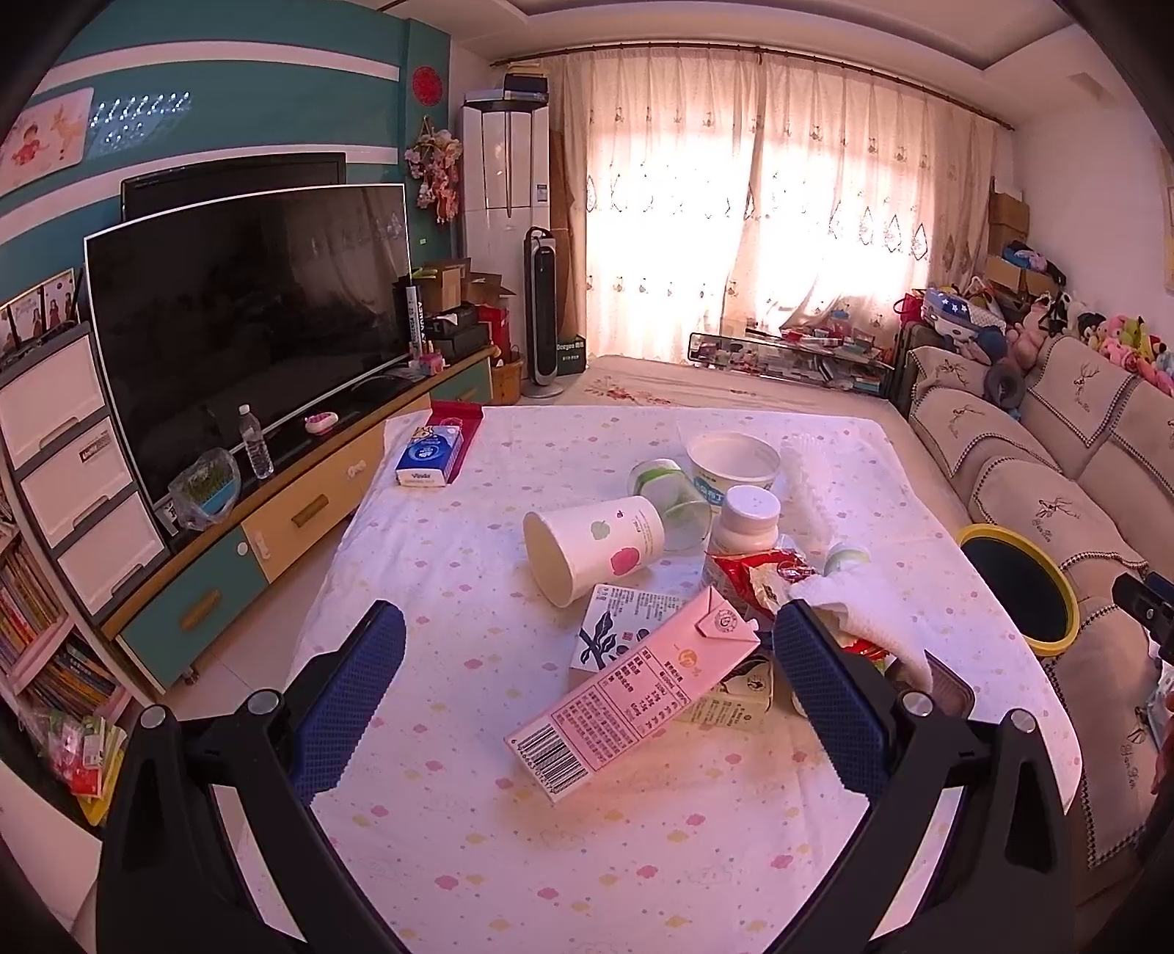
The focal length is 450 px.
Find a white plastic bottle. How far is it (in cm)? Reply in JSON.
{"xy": [250, 428], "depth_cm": 105.6}
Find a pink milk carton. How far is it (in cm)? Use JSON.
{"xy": [605, 717], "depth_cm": 17.7}
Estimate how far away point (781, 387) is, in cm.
224.1
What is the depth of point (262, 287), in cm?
115.4
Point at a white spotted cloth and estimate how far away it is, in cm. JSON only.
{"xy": [698, 842], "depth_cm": 17.0}
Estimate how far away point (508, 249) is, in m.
2.291
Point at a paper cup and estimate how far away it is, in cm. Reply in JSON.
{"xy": [577, 548], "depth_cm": 28.4}
